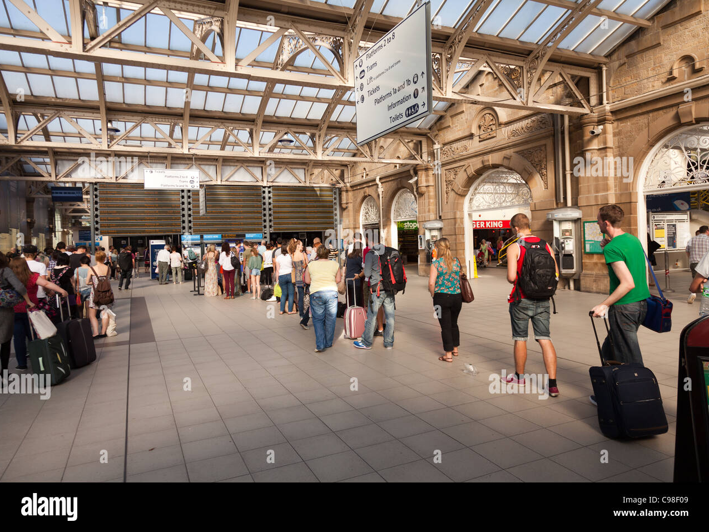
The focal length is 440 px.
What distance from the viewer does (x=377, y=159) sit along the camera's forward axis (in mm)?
16593

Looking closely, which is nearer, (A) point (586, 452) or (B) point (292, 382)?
(A) point (586, 452)

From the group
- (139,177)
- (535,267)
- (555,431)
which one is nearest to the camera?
(555,431)

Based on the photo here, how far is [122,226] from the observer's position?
19803 millimetres

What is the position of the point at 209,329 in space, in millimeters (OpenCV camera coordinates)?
(-2659, 1170, 8166)

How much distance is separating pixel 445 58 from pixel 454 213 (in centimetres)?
685

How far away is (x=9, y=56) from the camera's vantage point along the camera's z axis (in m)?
11.7

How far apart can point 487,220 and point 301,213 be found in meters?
9.42

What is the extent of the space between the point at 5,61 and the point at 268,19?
8.41 meters

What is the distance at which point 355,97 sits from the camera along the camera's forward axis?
20.0 feet

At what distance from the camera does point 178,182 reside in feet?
52.3

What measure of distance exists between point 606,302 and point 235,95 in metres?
14.0

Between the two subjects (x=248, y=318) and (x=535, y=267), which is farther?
(x=248, y=318)

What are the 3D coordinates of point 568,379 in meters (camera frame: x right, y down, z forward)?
(2.21, 1.18, 4.59)

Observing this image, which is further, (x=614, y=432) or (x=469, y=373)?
(x=469, y=373)

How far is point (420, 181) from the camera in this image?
17.3 meters

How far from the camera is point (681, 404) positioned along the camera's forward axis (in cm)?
222

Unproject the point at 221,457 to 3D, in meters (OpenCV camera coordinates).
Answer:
(-0.93, 1.34, 3.11)

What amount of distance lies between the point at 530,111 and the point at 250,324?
9.80 m

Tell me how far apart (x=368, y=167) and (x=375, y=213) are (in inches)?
87.8

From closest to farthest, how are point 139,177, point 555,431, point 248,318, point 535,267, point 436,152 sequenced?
point 555,431, point 535,267, point 248,318, point 436,152, point 139,177

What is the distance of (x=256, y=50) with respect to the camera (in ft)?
26.3

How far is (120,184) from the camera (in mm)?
19647
